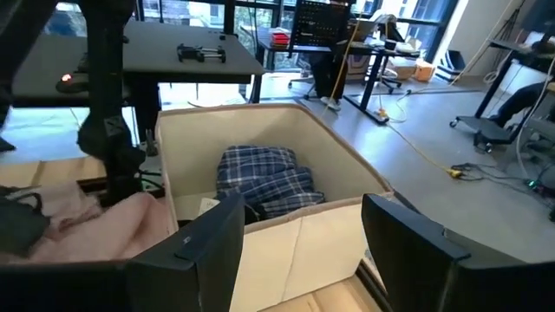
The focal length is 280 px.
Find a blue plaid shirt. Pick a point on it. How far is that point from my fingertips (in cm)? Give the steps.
Where the fingertips would meet: at (310, 204), depth ≈ 10.9 cm
Blue plaid shirt: at (261, 173), depth ≈ 51.4 cm
Forward = object depth − fingertip depth = 51.4 − 10.9 = 40.5 cm
Right of the fingertips ≈ -5.1 cm
Down from the fingertips ≈ 1.3 cm
Distance = √(forward² + right² + down²) = √(40.5² + (-5.1)² + 1.3²) = 40.8 cm
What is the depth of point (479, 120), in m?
3.26
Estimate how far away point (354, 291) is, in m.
0.48
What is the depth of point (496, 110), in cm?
350.5
